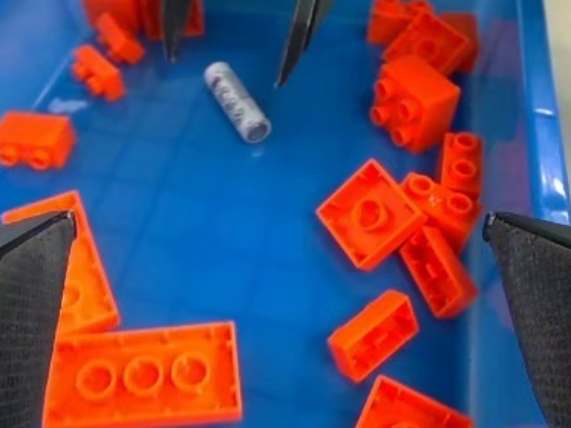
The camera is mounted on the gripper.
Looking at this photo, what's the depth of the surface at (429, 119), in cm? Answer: From the lens, the surface at (429, 119) is about 25.0 centimeters away.
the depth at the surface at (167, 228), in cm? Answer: The surface at (167, 228) has a depth from the camera of 23.7 centimeters.
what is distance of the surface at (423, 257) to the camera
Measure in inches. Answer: The estimated depth of the surface at (423, 257) from the camera is 8.8 inches.
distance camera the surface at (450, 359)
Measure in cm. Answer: The surface at (450, 359) is at a depth of 20.6 centimeters.
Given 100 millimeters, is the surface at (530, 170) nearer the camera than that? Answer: No.
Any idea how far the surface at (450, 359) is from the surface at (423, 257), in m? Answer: The distance from the surface at (450, 359) to the surface at (423, 257) is 0.037 meters.
